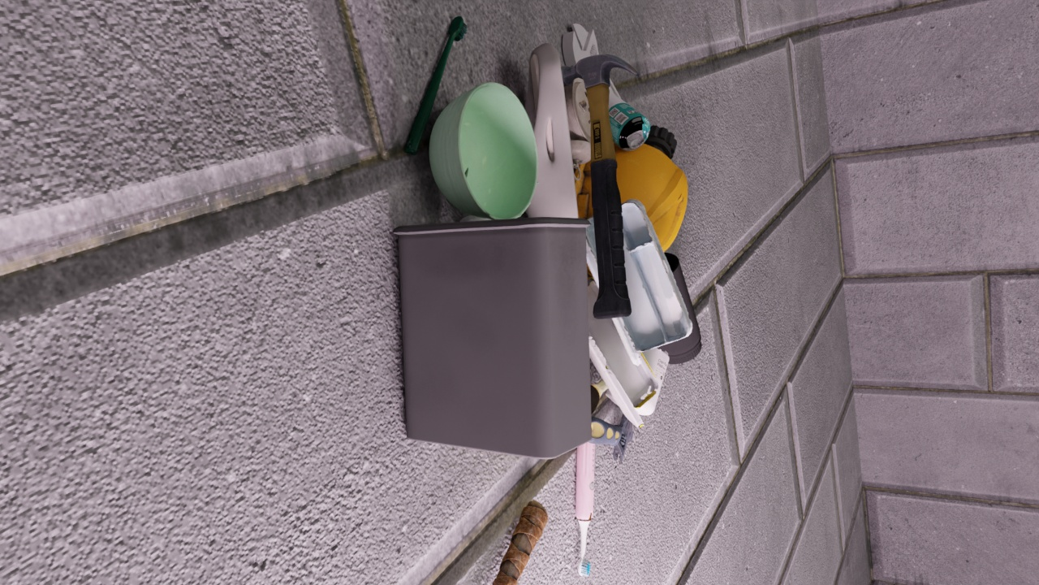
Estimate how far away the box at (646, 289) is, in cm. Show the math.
Edges: (622, 203), (699, 349)
Actual size ≈ 22.0 cm
Size in the image = √((699 - 622)² + (349 - 203)²) = 165 px
Focal length ≈ 740 px
Depth = focal length · actual size / size in the image = 740 · 22.0 / 165 = 98.7 cm
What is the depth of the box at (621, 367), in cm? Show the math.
Edges: (590, 319), (643, 426)
Actual size ≈ 16.9 cm
Size in the image = √((643 - 590)² + (426 - 319)²) = 119 px
Depth = focal length · actual size / size in the image = 740 · 16.9 / 119 = 105.1 cm
